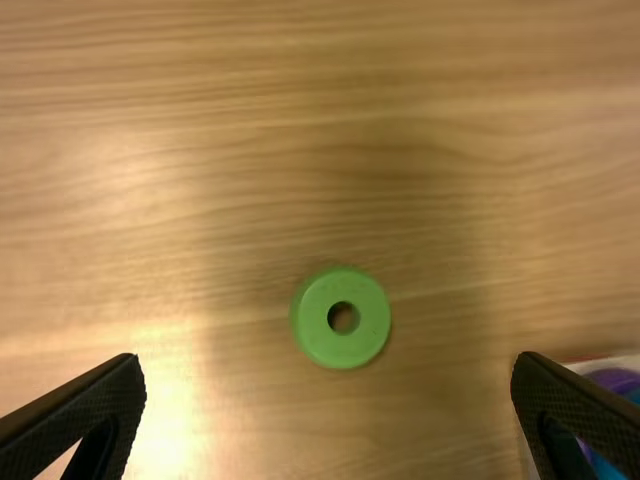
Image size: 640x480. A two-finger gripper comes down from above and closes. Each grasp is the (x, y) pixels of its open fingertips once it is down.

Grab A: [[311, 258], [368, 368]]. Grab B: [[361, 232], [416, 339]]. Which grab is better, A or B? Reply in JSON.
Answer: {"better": "A", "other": "slips"}

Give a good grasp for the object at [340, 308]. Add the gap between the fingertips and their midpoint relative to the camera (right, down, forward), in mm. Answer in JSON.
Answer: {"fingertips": [[313, 381], [358, 252]], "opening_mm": 73, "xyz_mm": [7, 42, 213]}

